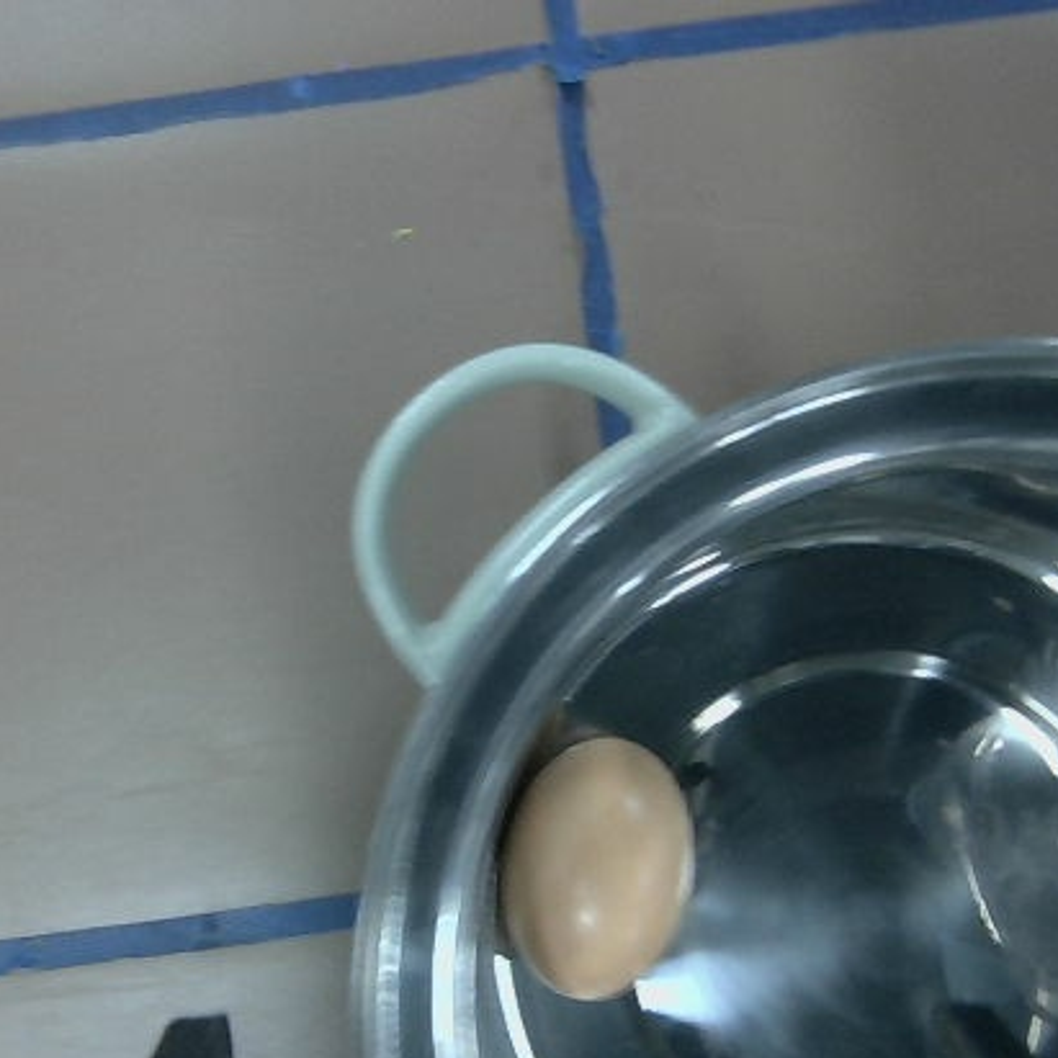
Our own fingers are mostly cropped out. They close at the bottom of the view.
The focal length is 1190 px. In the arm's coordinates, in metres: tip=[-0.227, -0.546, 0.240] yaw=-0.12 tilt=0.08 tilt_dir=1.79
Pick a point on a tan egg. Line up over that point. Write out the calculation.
Tan egg: pixel (595, 850)
Where the gripper would land: (547, 846)
Gap right in the image: about 0.011 m
Gap up in the image: about -0.002 m
Image right, in the arm's axes = (cos(yaw), sin(yaw)) = (cos(-0.12), sin(-0.12)) = (0.993, -0.120)
Image up, in the arm's axes = (-sin(yaw), cos(yaw)) = (0.120, 0.993)
Move = gap right * image right + gap up * image up = 0.011 * (0.993, -0.120) + (-0.002) * (0.120, 0.993) = (0.011, -0.003) m
Target = tip + move = (-0.227, -0.546) + (0.011, -0.003) = (-0.216, -0.549) m
Distance to move = sqrt(0.011^2 + (-0.003)^2) = 0.011 m
Lined up already (within 0.02 m)? 0.011 < 0.02, so yes
